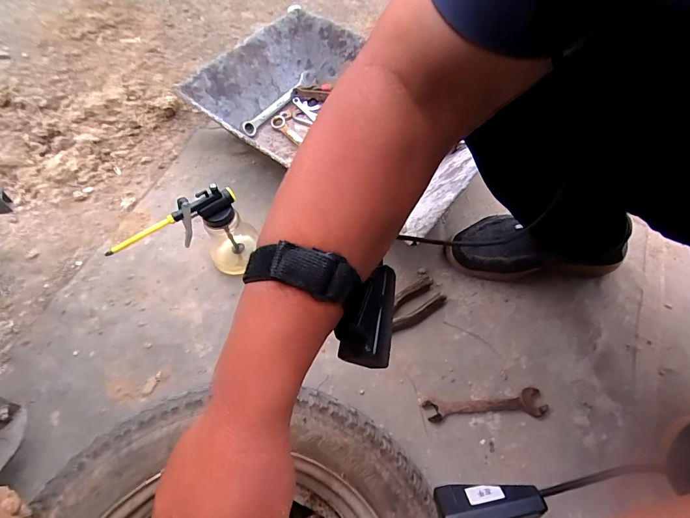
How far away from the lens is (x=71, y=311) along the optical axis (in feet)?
1.73

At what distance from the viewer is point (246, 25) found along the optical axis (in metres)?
0.87

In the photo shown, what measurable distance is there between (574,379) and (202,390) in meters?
0.49

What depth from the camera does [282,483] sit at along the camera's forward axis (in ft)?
0.70

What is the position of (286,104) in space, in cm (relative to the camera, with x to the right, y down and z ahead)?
(-11.5, -30.3, 72.8)

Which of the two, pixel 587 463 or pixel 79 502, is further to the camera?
pixel 587 463

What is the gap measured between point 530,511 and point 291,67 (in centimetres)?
76.4

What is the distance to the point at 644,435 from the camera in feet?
1.61

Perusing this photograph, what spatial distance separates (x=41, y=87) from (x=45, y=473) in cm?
72.2

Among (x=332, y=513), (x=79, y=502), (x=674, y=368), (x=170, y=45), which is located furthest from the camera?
(x=170, y=45)

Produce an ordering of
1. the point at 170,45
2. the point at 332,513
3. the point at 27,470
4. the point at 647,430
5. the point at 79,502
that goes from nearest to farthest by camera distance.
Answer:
the point at 79,502
the point at 332,513
the point at 27,470
the point at 647,430
the point at 170,45

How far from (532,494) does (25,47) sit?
1.18m

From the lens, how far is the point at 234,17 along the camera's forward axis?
87.4 cm

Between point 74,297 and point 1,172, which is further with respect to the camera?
point 1,172

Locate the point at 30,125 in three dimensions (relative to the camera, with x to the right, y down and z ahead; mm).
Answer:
(-592, -252, 702)

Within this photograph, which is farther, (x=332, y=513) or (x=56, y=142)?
(x=56, y=142)

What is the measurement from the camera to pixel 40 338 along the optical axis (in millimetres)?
518

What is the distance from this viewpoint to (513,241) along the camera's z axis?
1.860 ft

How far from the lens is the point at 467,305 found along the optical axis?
0.57m

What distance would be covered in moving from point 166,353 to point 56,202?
1.153 feet

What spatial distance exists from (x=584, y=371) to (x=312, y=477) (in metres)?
0.41

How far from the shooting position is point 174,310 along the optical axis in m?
0.55

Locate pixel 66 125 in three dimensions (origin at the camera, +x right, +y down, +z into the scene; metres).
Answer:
(-0.524, -0.251, 0.700)
